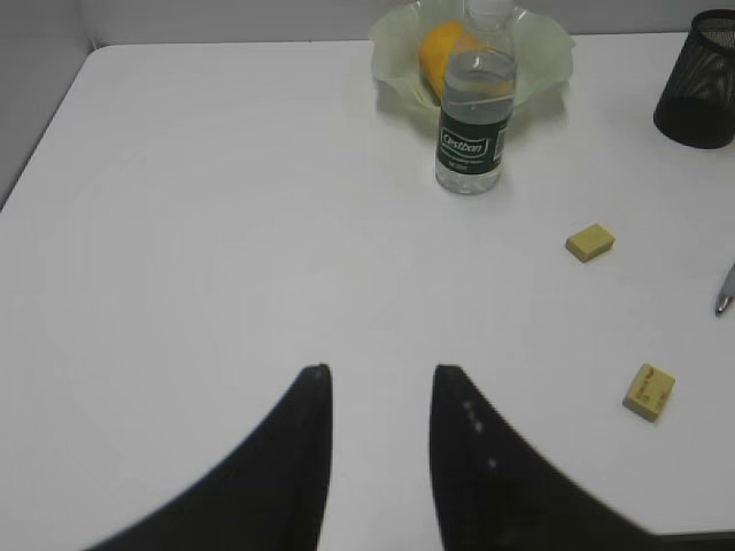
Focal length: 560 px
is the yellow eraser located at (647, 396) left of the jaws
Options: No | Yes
No
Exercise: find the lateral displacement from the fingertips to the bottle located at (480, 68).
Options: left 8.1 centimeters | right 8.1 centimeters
right 8.1 centimeters
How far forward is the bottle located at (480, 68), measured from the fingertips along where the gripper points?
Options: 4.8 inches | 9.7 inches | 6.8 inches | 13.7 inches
13.7 inches
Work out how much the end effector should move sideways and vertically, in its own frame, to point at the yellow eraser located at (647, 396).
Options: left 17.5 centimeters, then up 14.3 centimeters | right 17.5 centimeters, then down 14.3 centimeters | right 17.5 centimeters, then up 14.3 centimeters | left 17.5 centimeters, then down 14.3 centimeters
right 17.5 centimeters, then down 14.3 centimeters
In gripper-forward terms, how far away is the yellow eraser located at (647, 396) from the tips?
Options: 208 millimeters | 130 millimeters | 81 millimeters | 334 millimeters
208 millimeters
